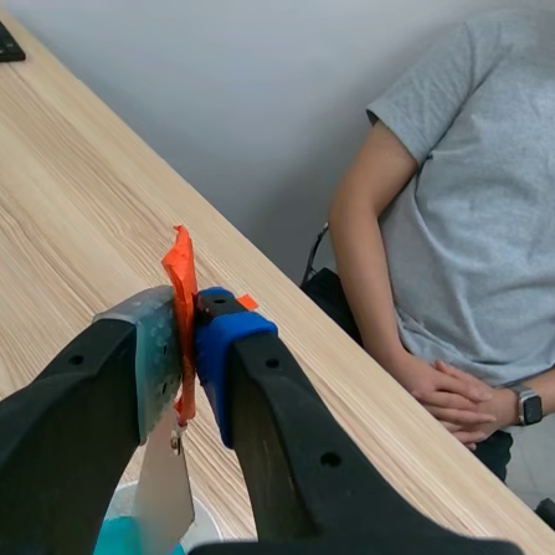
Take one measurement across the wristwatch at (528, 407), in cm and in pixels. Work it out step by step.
Real span ≈ 5.9 cm
Edge pixels: (522, 385), (534, 424)
Span in the image = √((534 - 522)² + (424 - 385)²) = 41 px
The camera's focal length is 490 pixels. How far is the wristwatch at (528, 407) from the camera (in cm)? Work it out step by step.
Distance = focal length × real span / span in the image = 490 × 5.9 / 41 = 70.5 cm
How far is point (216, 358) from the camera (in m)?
0.106
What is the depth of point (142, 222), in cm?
55.5
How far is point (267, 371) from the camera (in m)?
0.089
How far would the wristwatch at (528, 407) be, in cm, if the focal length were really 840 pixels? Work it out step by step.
Distance = focal length × real span / span in the image = 840 × 5.9 / 41 = 120.9 cm
